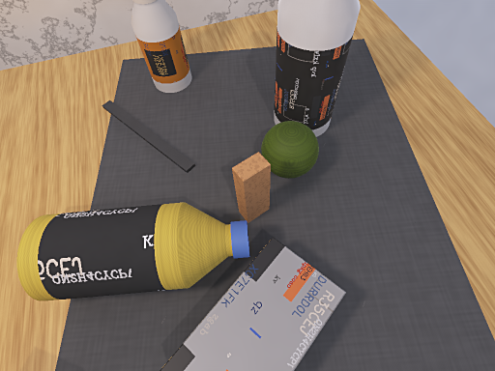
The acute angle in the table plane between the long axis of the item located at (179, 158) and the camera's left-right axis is 41°.
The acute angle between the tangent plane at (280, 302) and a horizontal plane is 0°.
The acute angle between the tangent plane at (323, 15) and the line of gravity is 28°.
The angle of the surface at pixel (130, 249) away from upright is 68°.
